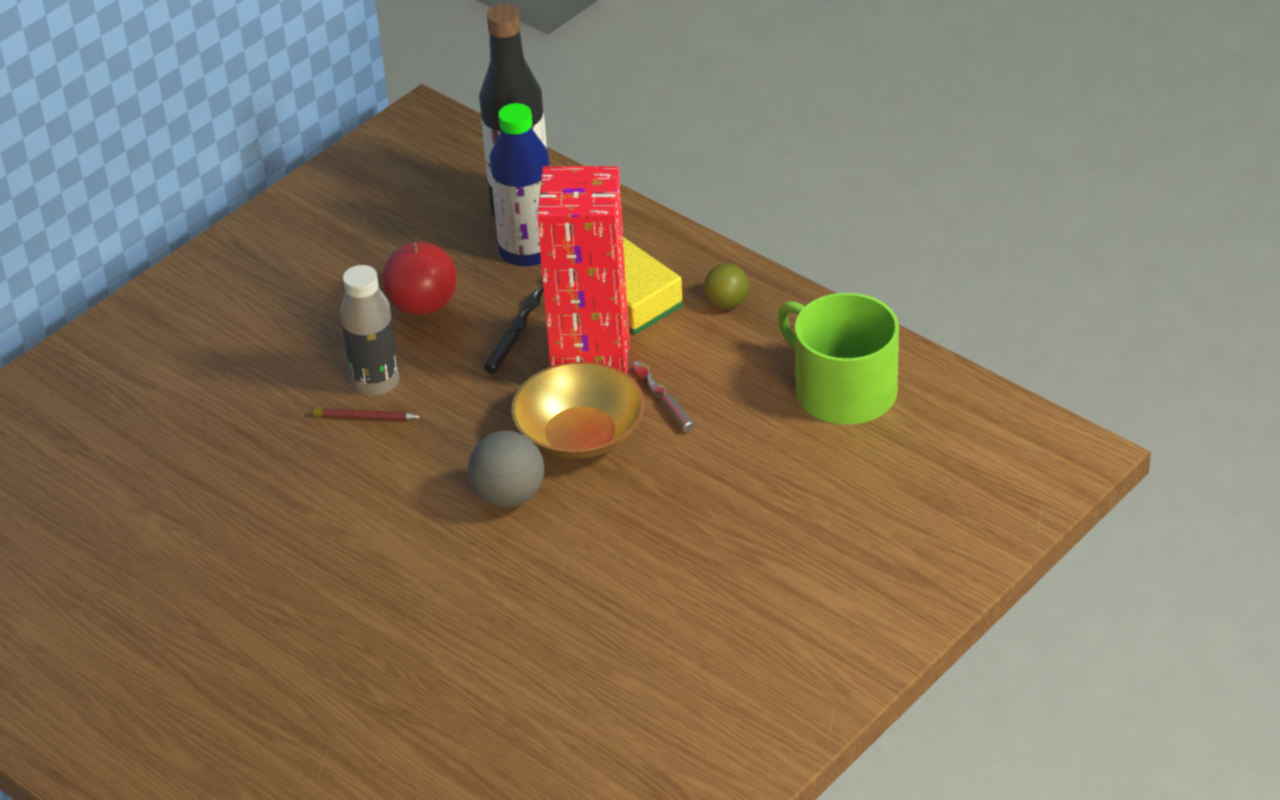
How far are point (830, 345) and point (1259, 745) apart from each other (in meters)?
1.121

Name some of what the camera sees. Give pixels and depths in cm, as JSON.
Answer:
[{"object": "mug", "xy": [844, 356], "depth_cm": 257.7}]

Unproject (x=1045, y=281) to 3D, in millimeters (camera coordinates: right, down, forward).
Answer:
(586, -171, 4060)

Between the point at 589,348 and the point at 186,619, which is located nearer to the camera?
the point at 186,619

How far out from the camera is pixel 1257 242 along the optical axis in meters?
4.103

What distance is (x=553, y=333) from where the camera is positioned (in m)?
2.523

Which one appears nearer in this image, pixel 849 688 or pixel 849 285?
pixel 849 688

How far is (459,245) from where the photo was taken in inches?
107.38

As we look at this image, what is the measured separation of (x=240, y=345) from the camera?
103.67 inches

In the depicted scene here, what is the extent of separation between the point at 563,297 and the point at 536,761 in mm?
455

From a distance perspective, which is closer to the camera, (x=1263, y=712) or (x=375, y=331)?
(x=375, y=331)

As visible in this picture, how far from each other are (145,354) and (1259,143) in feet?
7.190

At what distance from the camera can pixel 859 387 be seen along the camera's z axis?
248.7cm

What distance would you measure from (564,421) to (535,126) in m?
0.317

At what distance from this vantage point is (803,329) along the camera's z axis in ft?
8.290

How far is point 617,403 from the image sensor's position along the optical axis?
2.532 metres

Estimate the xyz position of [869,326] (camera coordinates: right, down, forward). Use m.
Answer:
(0.208, -0.067, 2.546)

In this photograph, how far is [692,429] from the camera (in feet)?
8.252
